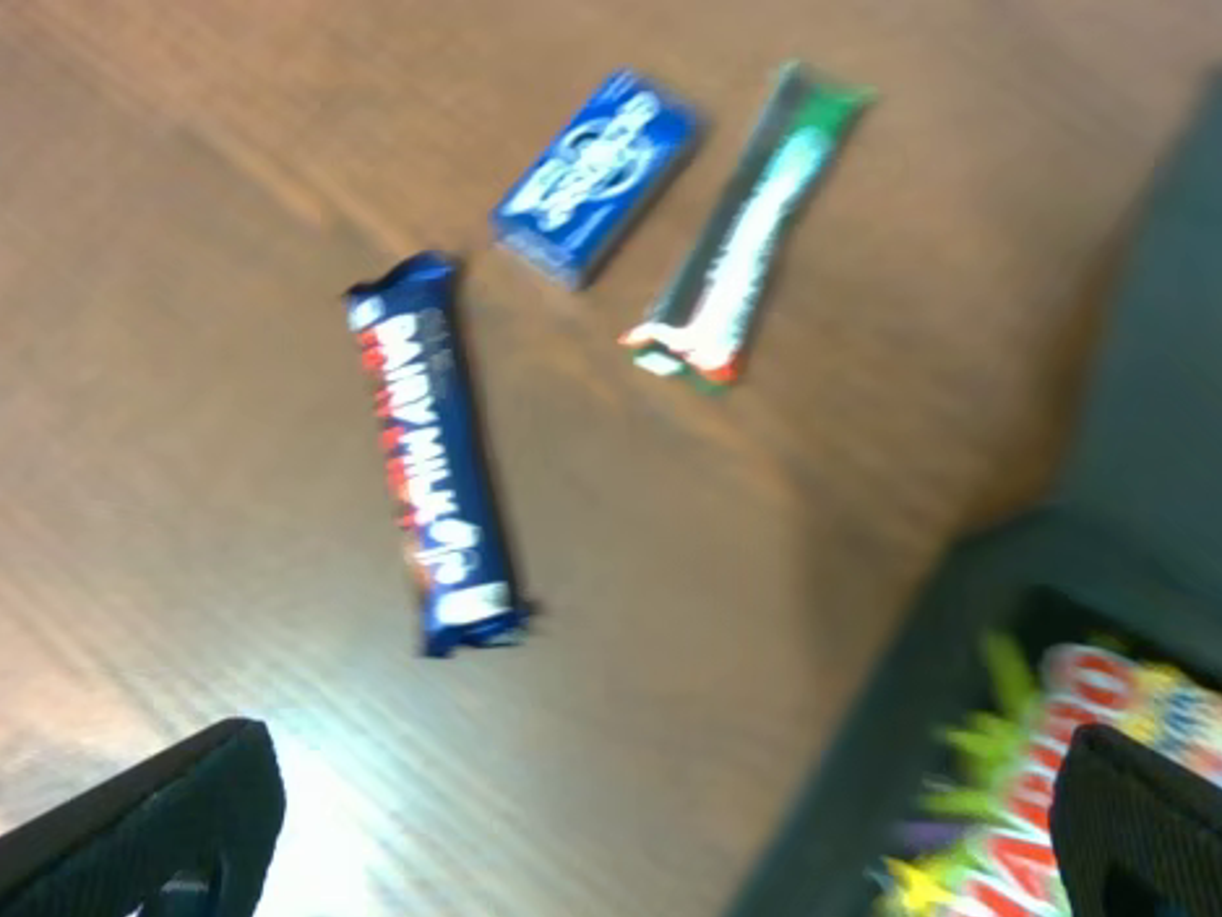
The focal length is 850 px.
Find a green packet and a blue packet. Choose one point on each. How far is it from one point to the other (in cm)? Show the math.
Green packet: at (686, 339), depth ≈ 30.0 cm
Blue packet: at (402, 308), depth ≈ 29.6 cm
Difference across the image ≈ 10.0 cm
Depth difference = 30.0 - 29.6 = 0.4 cm
Distance = √(difference across the image² + depth difference²) = √(10.0² + 0.4²) = 10.0 cm
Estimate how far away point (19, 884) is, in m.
0.06
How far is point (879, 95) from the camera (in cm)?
33.9
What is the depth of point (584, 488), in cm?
30.2
